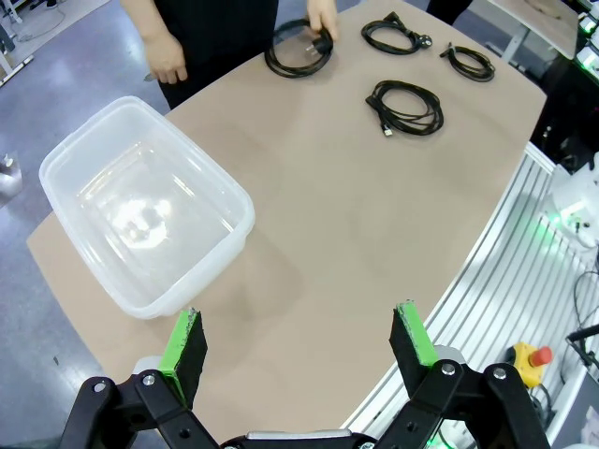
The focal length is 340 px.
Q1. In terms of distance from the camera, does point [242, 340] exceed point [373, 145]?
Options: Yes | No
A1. No

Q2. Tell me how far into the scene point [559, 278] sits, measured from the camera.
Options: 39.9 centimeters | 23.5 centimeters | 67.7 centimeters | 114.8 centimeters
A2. 67.7 centimeters

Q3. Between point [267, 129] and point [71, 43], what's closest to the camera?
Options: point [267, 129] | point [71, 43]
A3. point [267, 129]

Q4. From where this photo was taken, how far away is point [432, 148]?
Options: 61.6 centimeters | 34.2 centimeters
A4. 61.6 centimeters

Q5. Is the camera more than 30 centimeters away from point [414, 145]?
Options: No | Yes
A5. Yes

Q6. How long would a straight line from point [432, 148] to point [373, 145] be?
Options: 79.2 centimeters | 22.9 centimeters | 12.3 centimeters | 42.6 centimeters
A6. 12.3 centimeters

